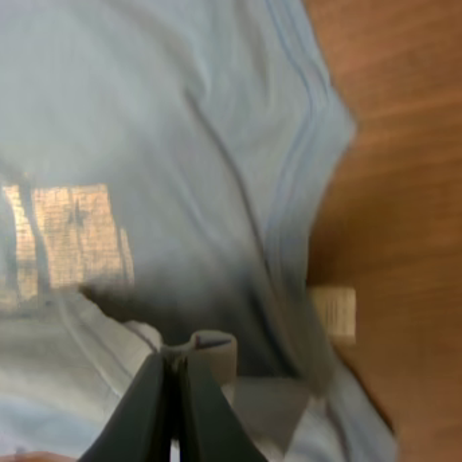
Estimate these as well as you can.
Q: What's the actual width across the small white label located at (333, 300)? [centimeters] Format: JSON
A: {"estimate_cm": 2}
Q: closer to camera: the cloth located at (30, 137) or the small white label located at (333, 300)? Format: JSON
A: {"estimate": "small white label"}
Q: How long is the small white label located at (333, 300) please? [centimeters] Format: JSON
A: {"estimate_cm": 3}
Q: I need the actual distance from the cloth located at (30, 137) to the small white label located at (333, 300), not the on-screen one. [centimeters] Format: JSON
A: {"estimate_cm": 20}
